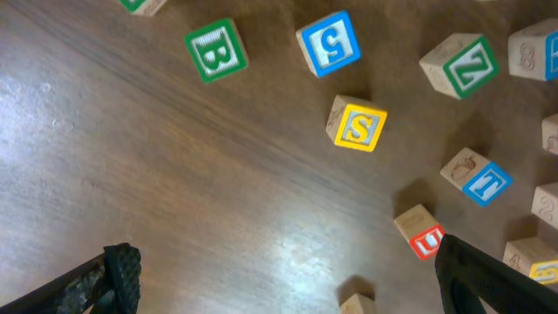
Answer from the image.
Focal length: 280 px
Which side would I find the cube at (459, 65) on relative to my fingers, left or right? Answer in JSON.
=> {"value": "right"}
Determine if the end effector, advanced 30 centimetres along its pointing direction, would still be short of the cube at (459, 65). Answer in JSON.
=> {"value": false}
